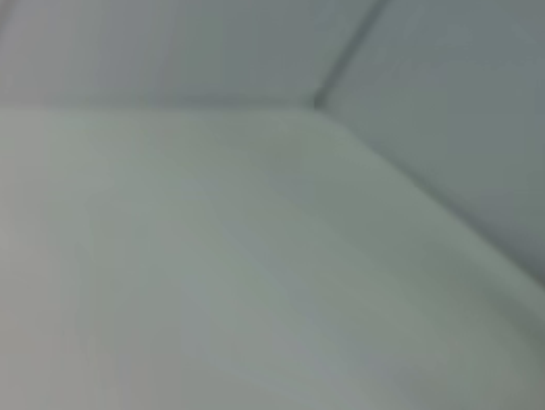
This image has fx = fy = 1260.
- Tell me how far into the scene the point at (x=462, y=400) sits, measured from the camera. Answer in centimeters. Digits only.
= 64
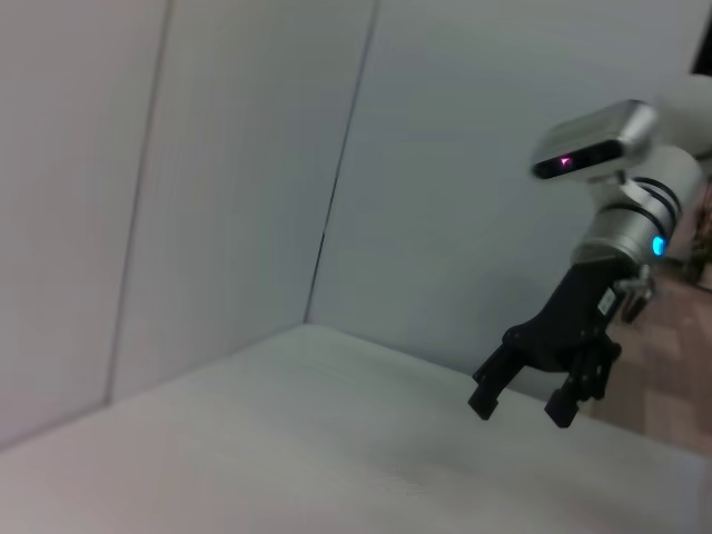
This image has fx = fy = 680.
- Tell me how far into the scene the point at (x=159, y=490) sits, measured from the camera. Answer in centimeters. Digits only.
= 49
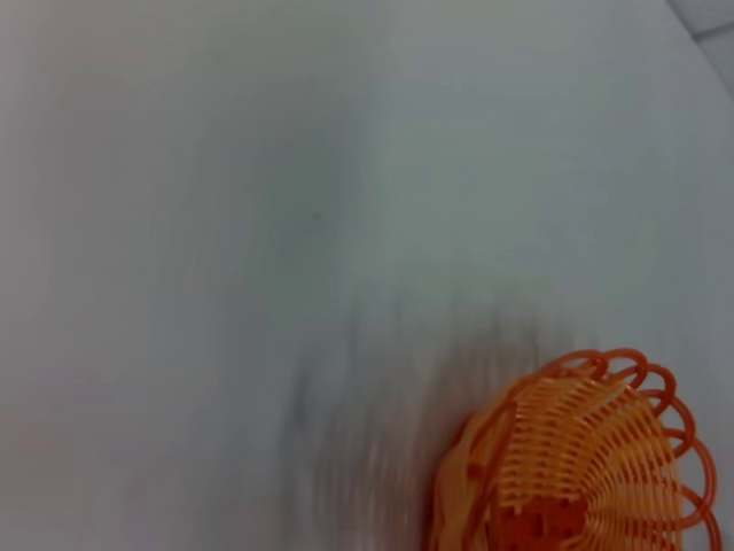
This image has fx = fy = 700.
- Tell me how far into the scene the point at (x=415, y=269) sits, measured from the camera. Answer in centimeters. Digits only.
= 23
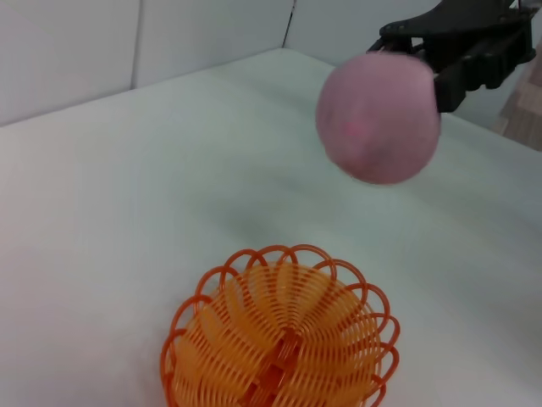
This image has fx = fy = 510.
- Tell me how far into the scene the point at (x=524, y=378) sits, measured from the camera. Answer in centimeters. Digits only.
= 37
